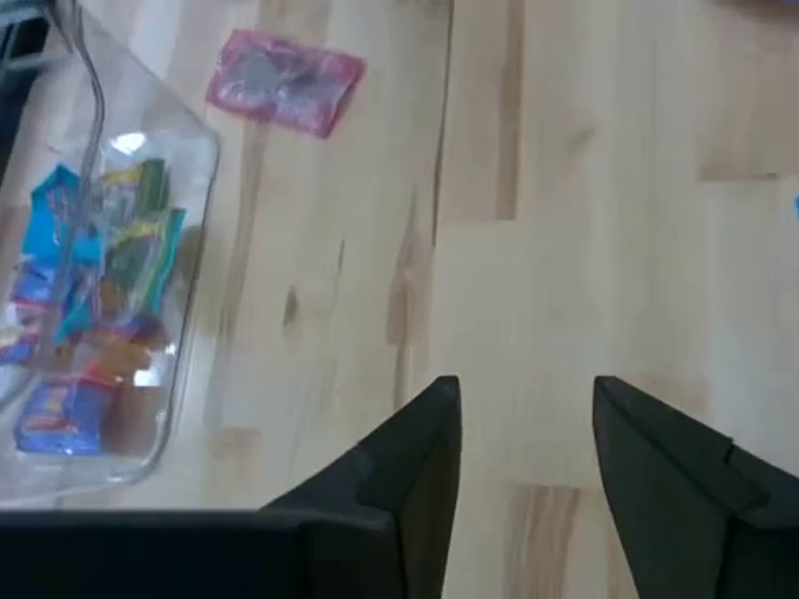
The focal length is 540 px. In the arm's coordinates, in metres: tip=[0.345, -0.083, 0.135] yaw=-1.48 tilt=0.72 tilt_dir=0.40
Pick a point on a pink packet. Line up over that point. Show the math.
Pink packet: pixel (283, 82)
Going straight down, the gripper lands at: (585, 447)
Error right in the picture ≈ -0.176 m
Error up in the picture ≈ 0.232 m
Picture right, in the arm's axes = (cos(yaw), sin(yaw)) = (cos(-1.48), sin(-1.48)) = (0.091, -0.996)
Picture up, in the arm's axes = (-sin(yaw), cos(yaw)) = (0.996, 0.091)
Move = error right × picture right + error up × picture up = -0.176 × (0.091, -0.996) + 0.232 × (0.996, 0.091) = (0.215, 0.196) m
Target = tip + move = (0.345, -0.083) + (0.215, 0.196) = (0.560, 0.113) m
Length of the move = √(0.215² + 0.196²) = 0.291 m
Already lined up (within 0.02 m)? 0.291 ≥ 0.02, so no
